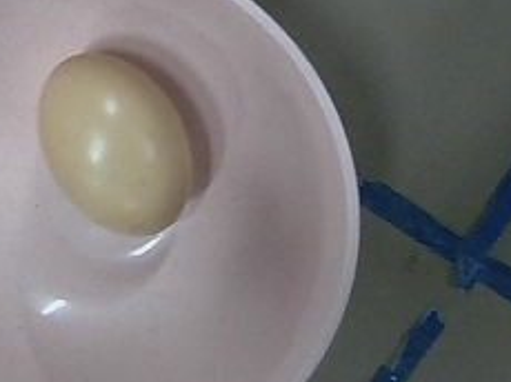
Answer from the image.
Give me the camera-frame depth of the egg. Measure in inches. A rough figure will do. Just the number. 12
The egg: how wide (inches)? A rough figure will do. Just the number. 2
